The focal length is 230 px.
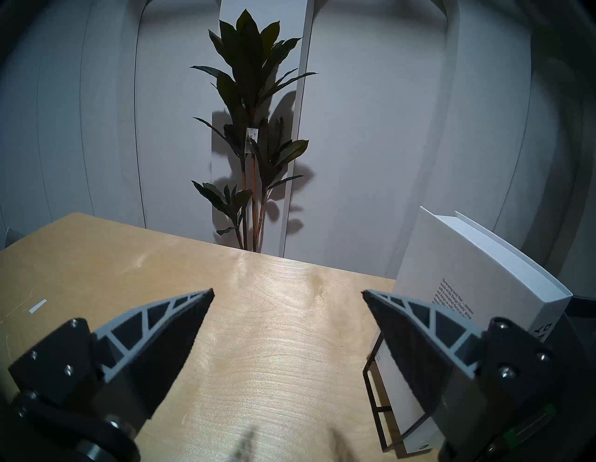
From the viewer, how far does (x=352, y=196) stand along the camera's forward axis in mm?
1496

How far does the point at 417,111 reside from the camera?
3.996 feet

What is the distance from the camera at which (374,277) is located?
0.54 meters

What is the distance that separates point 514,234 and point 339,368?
183.3 cm

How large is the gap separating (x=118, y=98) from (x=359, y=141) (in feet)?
5.55

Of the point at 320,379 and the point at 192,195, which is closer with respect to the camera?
the point at 320,379

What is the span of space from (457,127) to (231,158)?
50.43 inches

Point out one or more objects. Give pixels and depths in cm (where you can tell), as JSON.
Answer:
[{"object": "shorter white book", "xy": [467, 290], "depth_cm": 15.8}, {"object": "tall potted plant", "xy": [251, 129], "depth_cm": 111.0}, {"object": "black wire rack", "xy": [373, 396]}]

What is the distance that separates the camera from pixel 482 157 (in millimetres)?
1077

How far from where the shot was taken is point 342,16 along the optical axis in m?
1.10

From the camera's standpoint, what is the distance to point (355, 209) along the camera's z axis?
1528mm

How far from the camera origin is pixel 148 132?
159.2cm

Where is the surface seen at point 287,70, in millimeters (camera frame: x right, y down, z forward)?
(-26, -836, 1114)

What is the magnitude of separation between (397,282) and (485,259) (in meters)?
0.13

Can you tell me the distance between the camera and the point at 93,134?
1474mm

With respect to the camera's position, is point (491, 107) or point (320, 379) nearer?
point (320, 379)

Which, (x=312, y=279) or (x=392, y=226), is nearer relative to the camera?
(x=312, y=279)

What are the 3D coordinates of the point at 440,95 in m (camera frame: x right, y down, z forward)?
(0.836, -0.758, 1.126)
